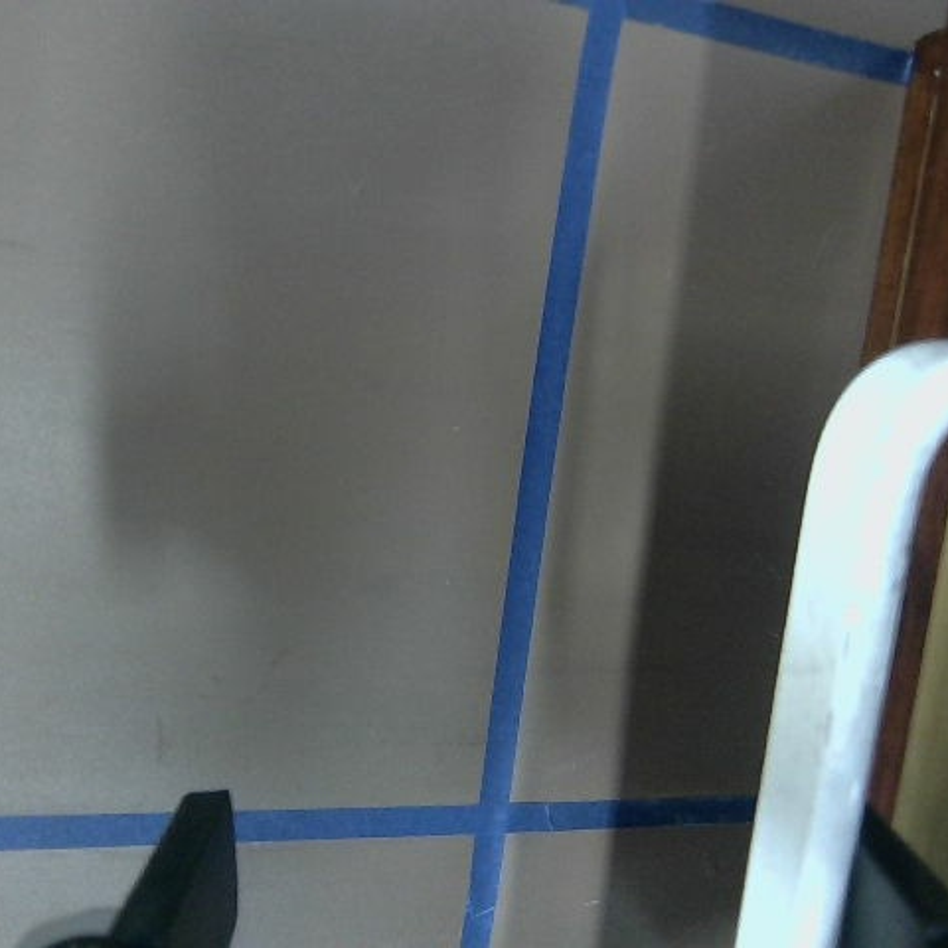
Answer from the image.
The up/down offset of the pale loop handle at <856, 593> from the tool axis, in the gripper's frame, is four centimetres up.
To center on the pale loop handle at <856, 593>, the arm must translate right.
